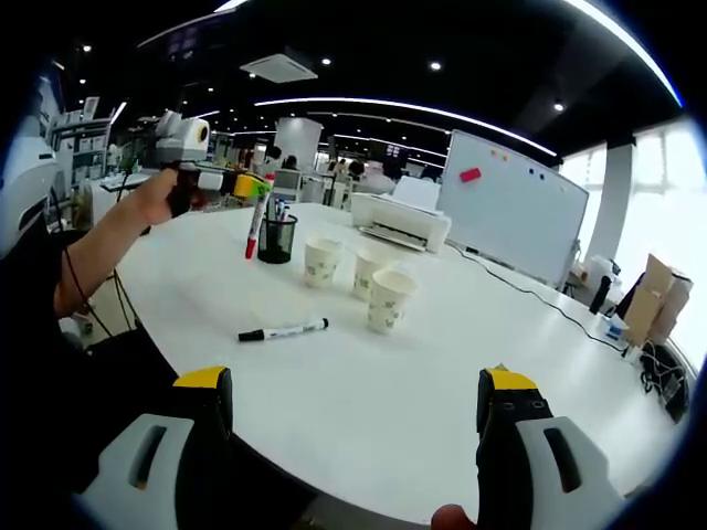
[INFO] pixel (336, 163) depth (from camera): 368.0 cm
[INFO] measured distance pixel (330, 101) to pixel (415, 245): 480.2 cm
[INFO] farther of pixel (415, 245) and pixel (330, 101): Pixel (330, 101)
